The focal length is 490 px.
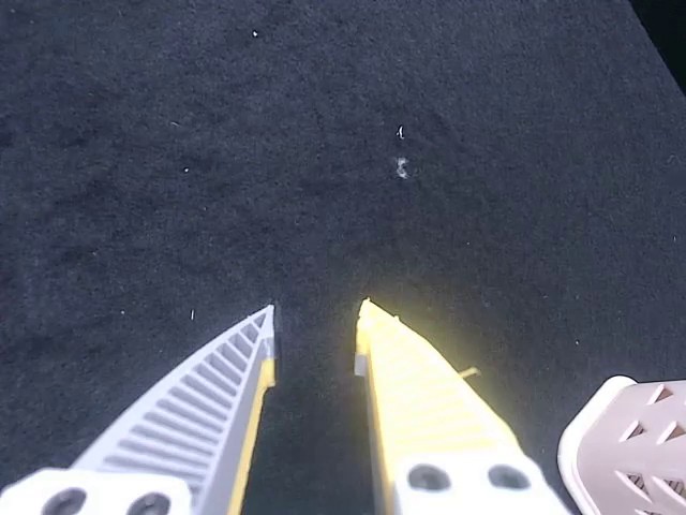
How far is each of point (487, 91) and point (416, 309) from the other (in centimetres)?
13.1

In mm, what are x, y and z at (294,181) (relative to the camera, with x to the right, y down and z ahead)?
(-15, -28, 199)

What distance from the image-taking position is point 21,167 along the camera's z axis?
16.0cm

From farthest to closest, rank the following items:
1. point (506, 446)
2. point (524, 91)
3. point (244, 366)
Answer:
1. point (524, 91)
2. point (244, 366)
3. point (506, 446)

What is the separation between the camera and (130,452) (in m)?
0.084

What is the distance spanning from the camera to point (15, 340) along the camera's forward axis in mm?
147

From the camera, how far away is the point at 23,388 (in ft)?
0.475

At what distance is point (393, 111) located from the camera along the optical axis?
0.231 m

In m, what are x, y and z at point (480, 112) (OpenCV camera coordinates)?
(0.078, -0.072, 0.255)

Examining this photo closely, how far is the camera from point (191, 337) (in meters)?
0.168

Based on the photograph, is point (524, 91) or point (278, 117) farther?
point (524, 91)

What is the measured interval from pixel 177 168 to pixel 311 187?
0.175 feet

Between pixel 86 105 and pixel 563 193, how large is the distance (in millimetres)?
232

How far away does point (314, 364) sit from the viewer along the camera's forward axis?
7.19 inches

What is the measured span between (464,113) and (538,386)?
0.451 ft

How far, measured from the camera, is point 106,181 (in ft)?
0.557

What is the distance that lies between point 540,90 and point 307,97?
0.148m

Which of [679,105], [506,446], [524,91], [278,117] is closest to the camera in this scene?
[506,446]

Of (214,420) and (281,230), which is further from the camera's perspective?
(281,230)

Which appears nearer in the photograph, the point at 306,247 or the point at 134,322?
the point at 134,322

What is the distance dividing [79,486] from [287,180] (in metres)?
0.144

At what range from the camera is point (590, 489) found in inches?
8.10

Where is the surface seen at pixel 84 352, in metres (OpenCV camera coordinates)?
(-0.077, 0.032, 0.154)
